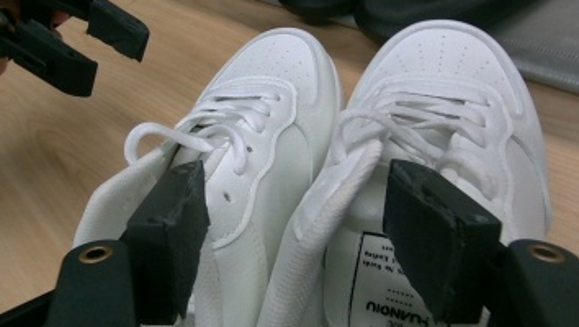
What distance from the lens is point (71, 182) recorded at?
0.922ft

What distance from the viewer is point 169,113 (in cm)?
30.4

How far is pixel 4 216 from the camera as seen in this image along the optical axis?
27.4 cm

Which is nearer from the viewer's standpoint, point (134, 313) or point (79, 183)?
point (134, 313)

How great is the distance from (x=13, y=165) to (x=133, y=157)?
0.815 feet

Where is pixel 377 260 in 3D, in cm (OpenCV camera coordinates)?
(3.0, 3.4, 12.5)

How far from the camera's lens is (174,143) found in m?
0.142

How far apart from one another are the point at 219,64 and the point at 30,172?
19.5 cm

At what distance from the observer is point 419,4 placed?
0.260 metres

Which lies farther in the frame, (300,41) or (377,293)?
(300,41)

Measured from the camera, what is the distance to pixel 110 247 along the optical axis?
0.207 ft

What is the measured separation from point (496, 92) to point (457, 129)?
53 millimetres

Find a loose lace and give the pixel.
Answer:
(167, 136)

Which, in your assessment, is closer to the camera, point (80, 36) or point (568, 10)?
point (568, 10)

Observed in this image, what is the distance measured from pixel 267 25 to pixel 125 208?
272mm

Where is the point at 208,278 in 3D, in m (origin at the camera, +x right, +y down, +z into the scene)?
(-0.023, 0.032, 0.098)

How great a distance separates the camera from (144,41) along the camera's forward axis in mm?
223

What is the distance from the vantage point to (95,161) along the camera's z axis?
289 millimetres
